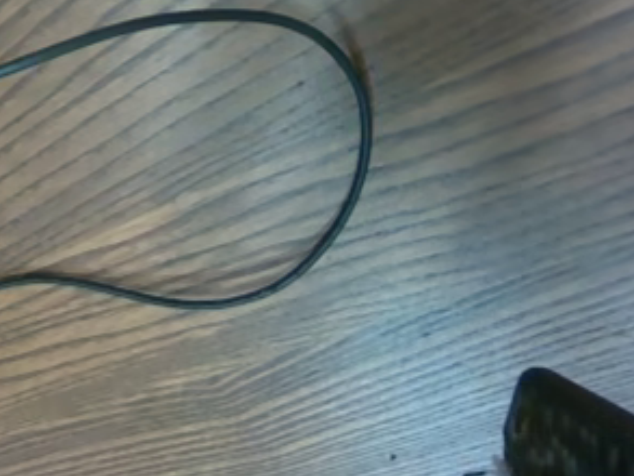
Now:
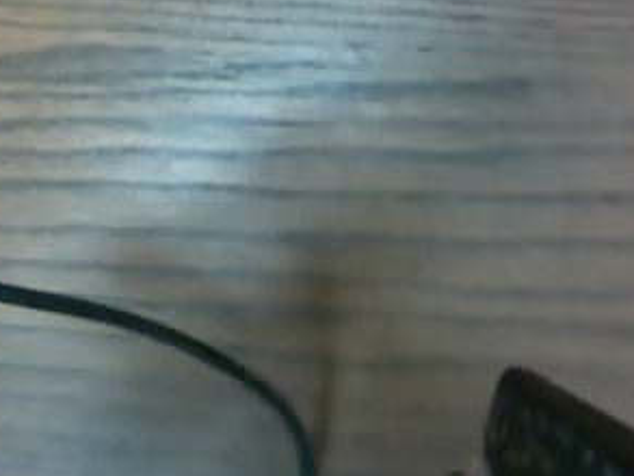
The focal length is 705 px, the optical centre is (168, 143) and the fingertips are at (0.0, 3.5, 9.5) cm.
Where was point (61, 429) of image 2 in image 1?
[188, 141]
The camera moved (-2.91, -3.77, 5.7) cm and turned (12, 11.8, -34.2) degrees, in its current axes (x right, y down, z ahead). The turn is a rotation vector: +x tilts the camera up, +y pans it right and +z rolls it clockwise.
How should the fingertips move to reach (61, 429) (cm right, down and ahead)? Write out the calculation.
Match in image 1: (188, 141)
Lens distortion: small
With the camera's turn undone = (188, 141) rotated by (-12, -11.8, 34.2) degrees = (2, 252)
Shift in y = 252 - 429 = -177 px
Pixels from centre = 252 - 143 = 109 px
Depth = (focal length * move down - pixels from centre * move ahead) / shift = (705 * (-3.77) - 109 * 5.7) / (-177) = (-2657.85 - 621.3) / (-177) = -3279.15 / (-177) = 18.5 cm
Right of the camera = (x - centre x) * depth / focal length = (61 - 168) * 18.5 / 705 = -2.8 cm
Down from the camera = (y - centre y) * depth / focal length = (429 - 143) * 18.5 / 705 = 7.5 cm
Offset = (right, down, depth) - fingertips = (-2.8, 7.5, 18.5) - (0.0, 3.5, 9.5) = (-2.8, 4.0, 9.0) cm
Between the fingers? no
